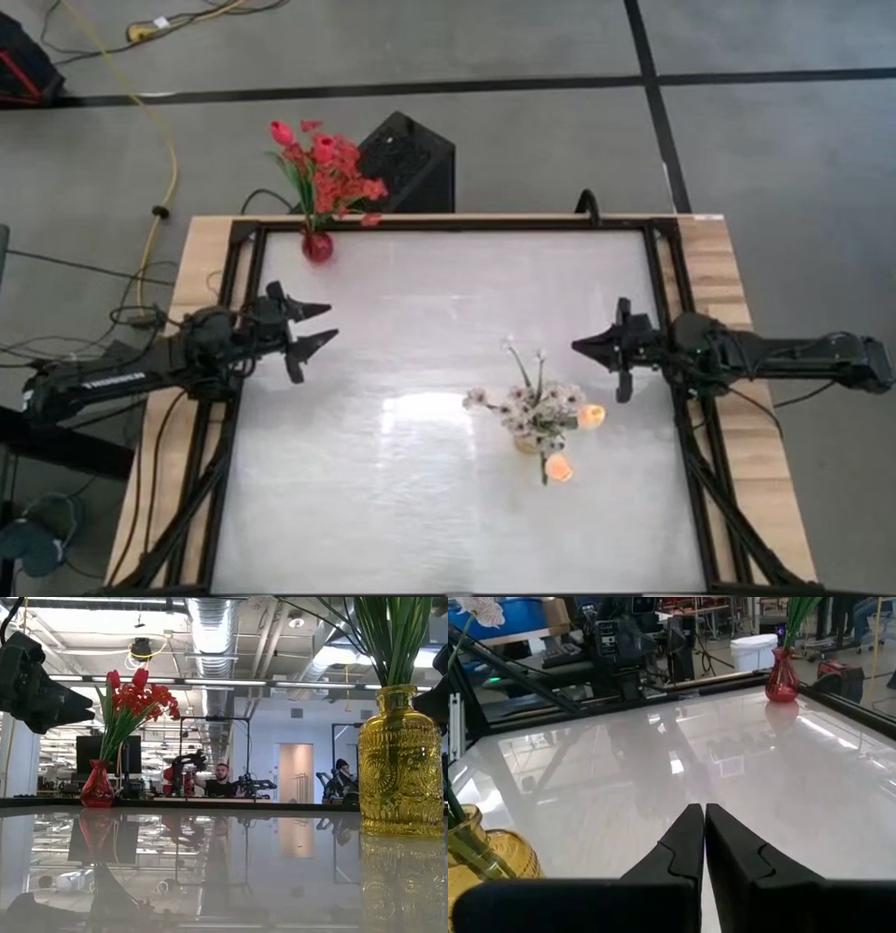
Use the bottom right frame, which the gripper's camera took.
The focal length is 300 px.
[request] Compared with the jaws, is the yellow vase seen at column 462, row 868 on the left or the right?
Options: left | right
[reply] left
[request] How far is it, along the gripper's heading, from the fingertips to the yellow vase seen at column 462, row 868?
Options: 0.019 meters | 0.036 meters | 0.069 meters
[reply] 0.036 meters
